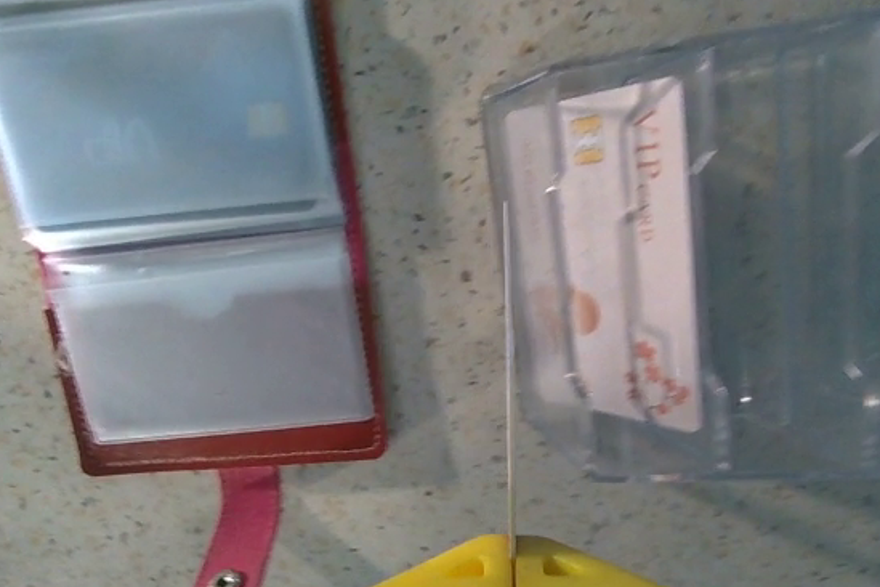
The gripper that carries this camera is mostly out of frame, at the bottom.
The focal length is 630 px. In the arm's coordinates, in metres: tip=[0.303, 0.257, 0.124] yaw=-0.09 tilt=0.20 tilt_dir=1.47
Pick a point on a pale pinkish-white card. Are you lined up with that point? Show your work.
Pale pinkish-white card: at (632, 249)
Spot straight below the gripper: (511, 356)
Offset right in the picture ≈ 0.031 m
Offset up in the picture ≈ 0.038 m
Picture right, in the arm's axes = (cos(yaw), sin(yaw)) = (cos(-0.09), sin(-0.09)) = (0.996, -0.090)
Picture up, in the arm's axes = (-sin(yaw), cos(yaw)) = (0.090, 0.996)
Move = offset right × picture right + offset up × picture up = 0.031 × (0.996, -0.090) + 0.038 × (0.090, 0.996) = (0.034, 0.035) m
New position = tip + move = (0.303, 0.257) + (0.034, 0.035) = (0.337, 0.292) m
Length of the move = √(0.034² + 0.035²) = 0.049 m
Lined up (within 0.02 m)? 0.049 ≥ 0.02, so no
